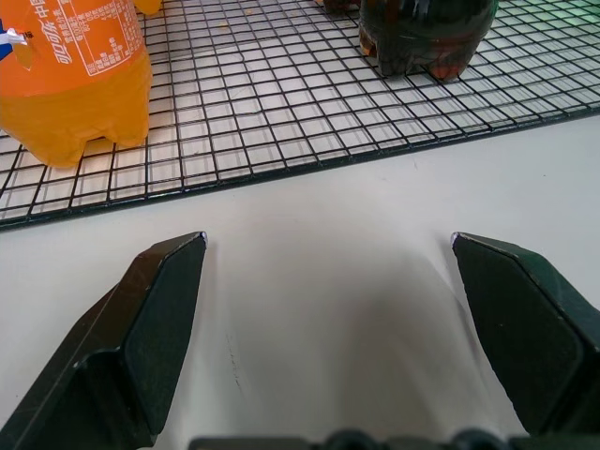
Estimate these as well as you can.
Ranking the point at column 539, row 326 and the point at column 212, row 305 by depth, the farther comes out as the point at column 212, row 305.
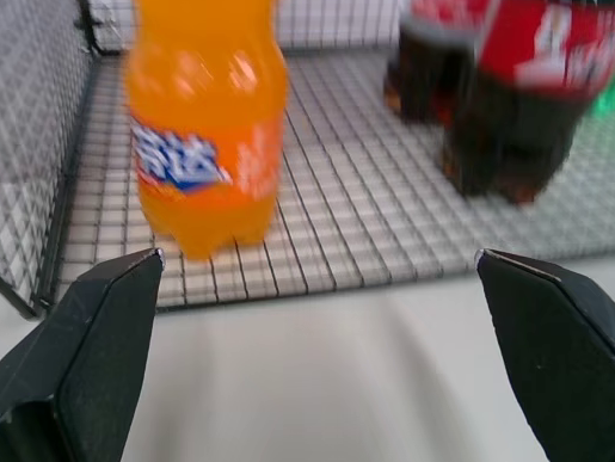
Ranking the point at column 182, row 442 and the point at column 117, row 405 by depth, the farther comes out as the point at column 182, row 442.
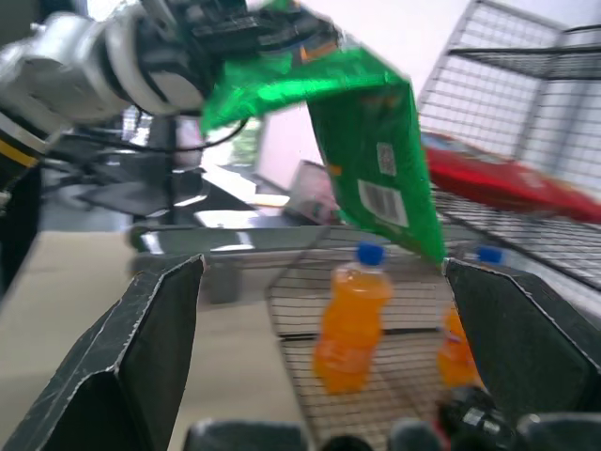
Ranking the point at column 168, row 19 and the point at column 535, row 399 by depth, the farther comes out as the point at column 168, row 19.
